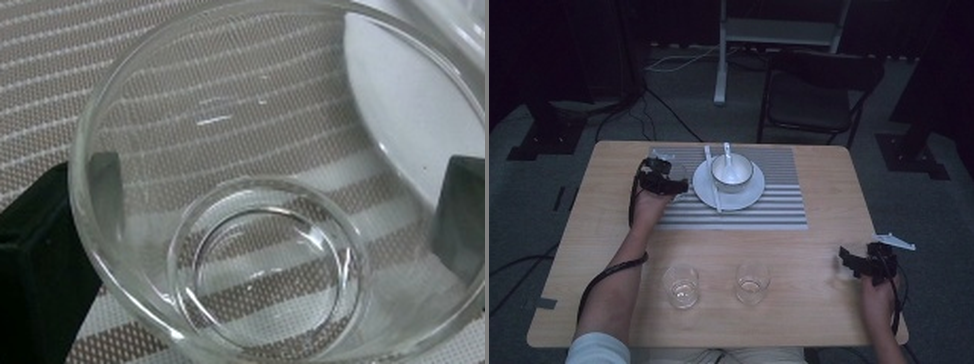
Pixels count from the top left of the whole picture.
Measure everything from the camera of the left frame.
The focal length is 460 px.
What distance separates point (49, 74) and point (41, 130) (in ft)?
0.092

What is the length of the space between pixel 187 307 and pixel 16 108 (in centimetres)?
11.3

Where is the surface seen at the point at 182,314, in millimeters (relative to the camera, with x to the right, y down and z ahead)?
(-18, 40, 140)

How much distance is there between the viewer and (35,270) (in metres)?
0.069

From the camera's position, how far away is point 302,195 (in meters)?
0.162

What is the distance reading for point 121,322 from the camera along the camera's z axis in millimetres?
150

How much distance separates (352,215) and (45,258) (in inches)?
4.35

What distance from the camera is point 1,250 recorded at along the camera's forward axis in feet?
0.217

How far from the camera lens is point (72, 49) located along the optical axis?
0.201m

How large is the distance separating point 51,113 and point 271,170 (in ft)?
0.312

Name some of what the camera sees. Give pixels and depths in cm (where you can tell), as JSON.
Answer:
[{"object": "striped placemat", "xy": [106, 30], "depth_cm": 20.5}, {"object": "small clear glass cup", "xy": [295, 189]}]

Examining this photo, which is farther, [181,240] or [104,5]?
[104,5]

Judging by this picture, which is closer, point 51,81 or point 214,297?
point 214,297

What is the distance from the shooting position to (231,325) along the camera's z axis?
0.140 meters

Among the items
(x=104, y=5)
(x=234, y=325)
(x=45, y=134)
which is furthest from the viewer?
(x=104, y=5)

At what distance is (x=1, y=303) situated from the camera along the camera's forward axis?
0.226ft

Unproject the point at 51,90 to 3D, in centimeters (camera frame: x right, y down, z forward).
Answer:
(-8.1, -3.9, 19.1)

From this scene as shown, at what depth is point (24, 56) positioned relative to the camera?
19.9 centimetres
